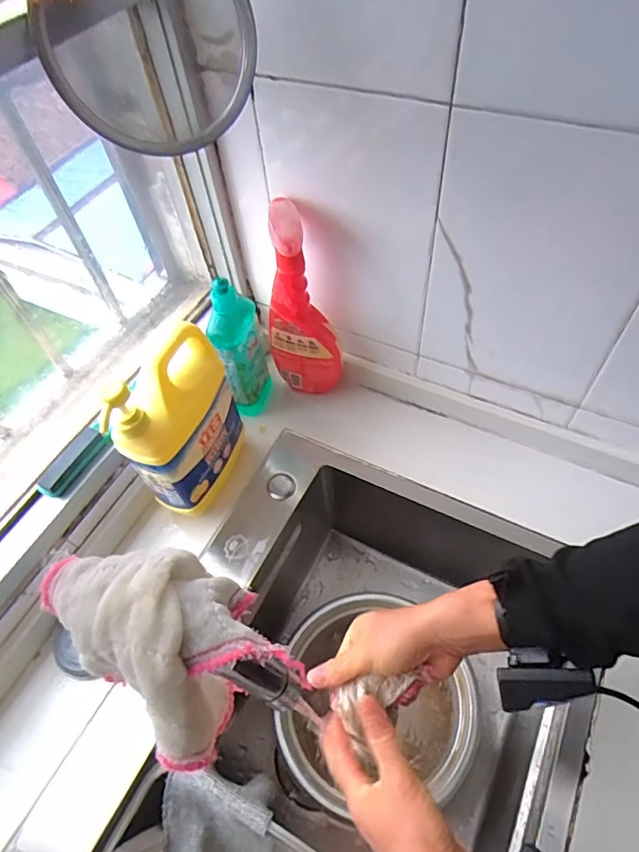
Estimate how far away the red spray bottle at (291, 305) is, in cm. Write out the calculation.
Edge pixels: (271, 201), (328, 392)
Physical size ≈ 25.0 cm
Size in the image = sqrt((328 - 271)^2 + (392 - 201)^2) = 199 px
Focal length ≈ 500 px
Depth = focal length * physical size / size in the image = 500 * 25.0 / 199 = 62.8 cm
